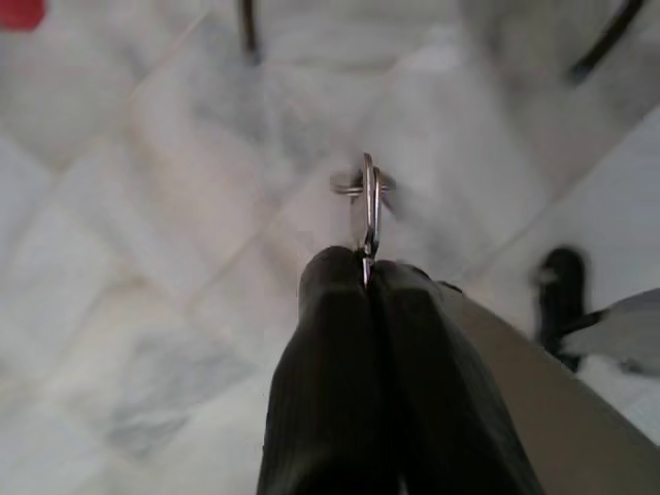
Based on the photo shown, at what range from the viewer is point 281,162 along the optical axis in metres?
0.637

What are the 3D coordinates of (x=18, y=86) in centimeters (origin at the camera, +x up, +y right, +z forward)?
(25.6, -49.9, 65.8)

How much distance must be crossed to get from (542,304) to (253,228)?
471mm

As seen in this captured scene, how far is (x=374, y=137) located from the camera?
0.634 meters

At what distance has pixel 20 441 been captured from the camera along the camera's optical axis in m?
0.721

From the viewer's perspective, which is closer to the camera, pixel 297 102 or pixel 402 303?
pixel 402 303

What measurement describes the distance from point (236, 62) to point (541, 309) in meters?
0.607

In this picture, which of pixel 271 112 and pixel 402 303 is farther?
pixel 271 112

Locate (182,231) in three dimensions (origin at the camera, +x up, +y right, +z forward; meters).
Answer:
(0.025, -0.234, 0.646)

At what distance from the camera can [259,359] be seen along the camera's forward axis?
667mm

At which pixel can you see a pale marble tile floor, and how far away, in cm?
(135, 259), 65.1 cm

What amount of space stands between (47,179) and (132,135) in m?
0.155

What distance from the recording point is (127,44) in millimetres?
622

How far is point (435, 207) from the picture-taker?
25.38 inches

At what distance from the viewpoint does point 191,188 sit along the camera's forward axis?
64.0 centimetres

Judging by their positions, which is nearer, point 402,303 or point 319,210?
point 402,303

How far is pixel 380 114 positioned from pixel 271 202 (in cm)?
21.2

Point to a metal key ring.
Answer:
(368, 197)

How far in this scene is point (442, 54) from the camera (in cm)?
62.1
